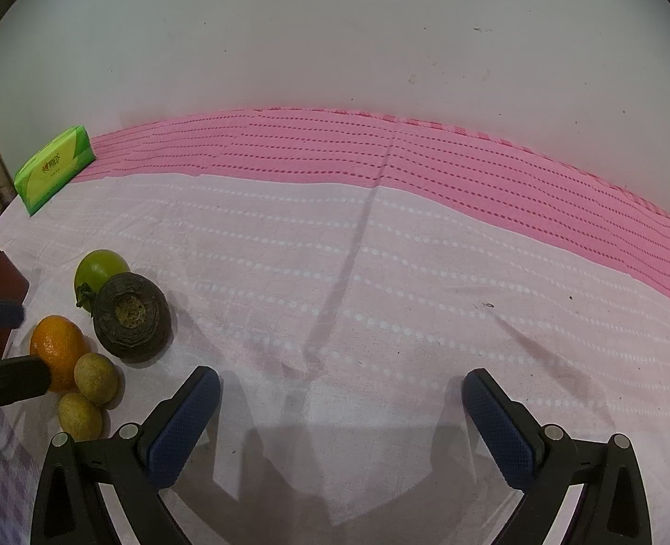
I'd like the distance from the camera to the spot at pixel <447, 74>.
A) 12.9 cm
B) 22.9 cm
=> B)
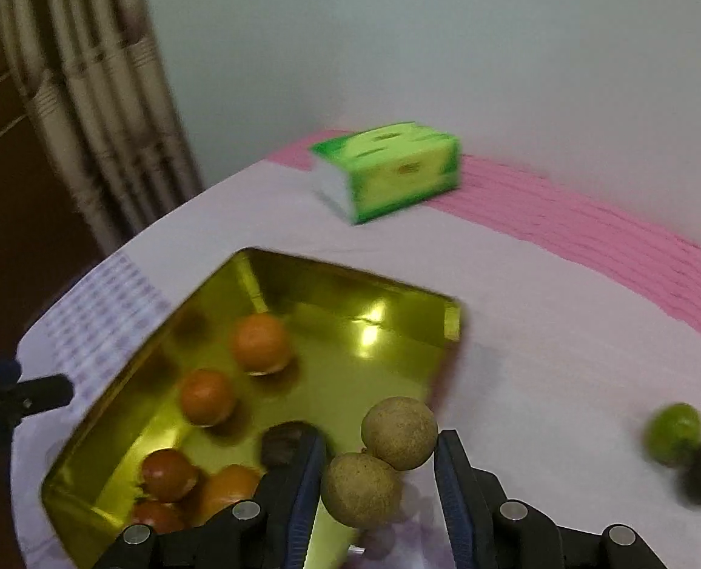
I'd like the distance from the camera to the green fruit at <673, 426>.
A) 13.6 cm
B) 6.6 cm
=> A)
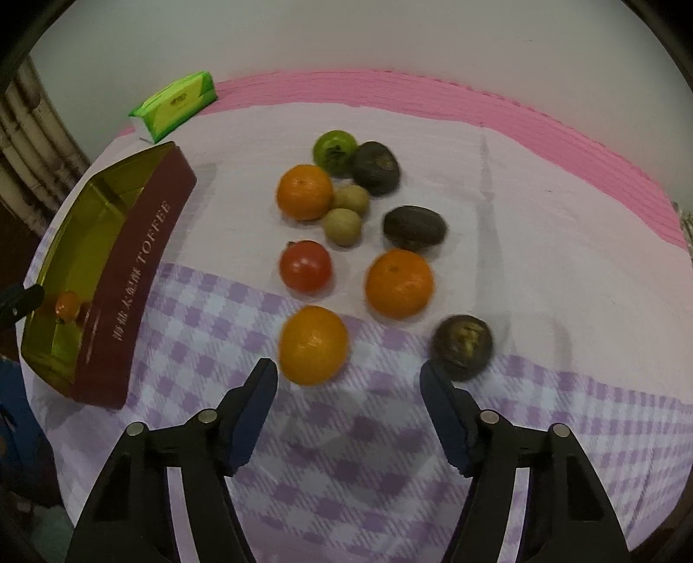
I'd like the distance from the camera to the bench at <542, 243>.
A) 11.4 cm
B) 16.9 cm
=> B)
